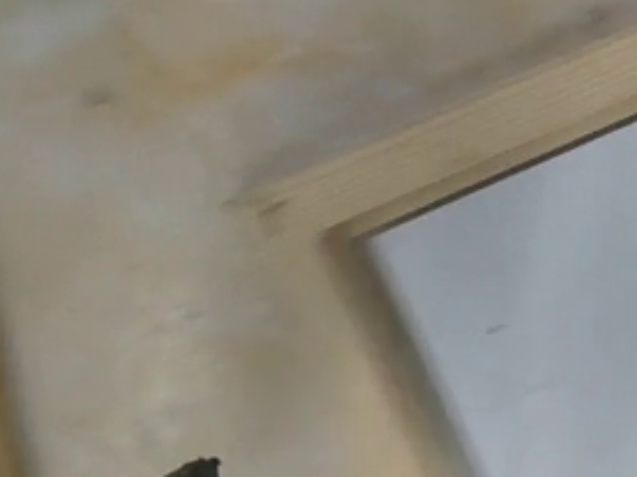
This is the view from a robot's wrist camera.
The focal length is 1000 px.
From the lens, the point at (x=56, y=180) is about 26.2 cm away.
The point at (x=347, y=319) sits 26.1 cm from the camera.
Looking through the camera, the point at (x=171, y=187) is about 26.2 cm away.
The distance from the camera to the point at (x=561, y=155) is 25.9 cm.
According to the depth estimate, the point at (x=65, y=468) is 26.4 cm from the camera.
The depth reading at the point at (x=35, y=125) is 26.2 cm.
